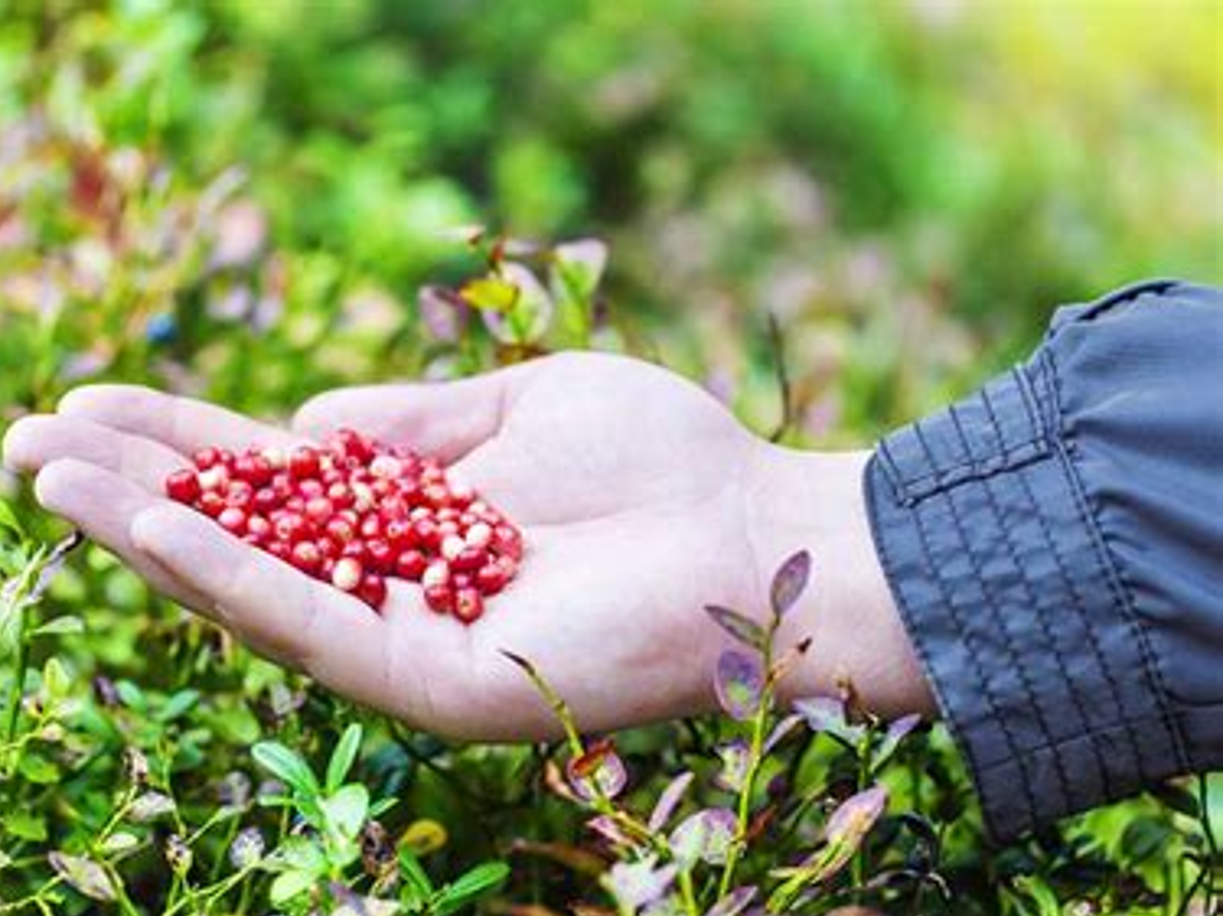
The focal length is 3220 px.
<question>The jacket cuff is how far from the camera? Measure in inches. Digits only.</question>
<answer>27.0</answer>
